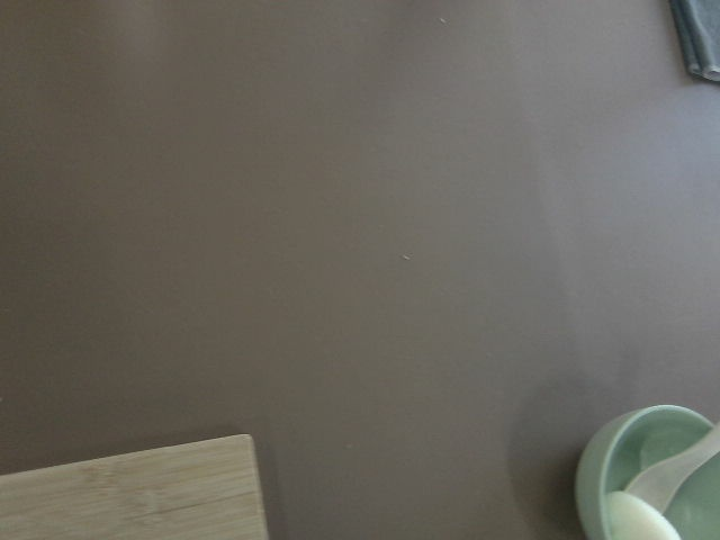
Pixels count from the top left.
Q1. Need depth of the bowl at (595, 477) from the camera.
A1. About 34.9cm.

Q2. Roughly how far is the bowl at (595, 477) from the point at (648, 173) in the actual scene?
A2. Just about 29.3cm.

Q3. Range to the point at (556, 352)?
A3. Close to 42.1cm.

Q4. Estimate the distance that separates the point at (512, 25) and the point at (614, 384).
A4. Around 32.9cm, point to point.

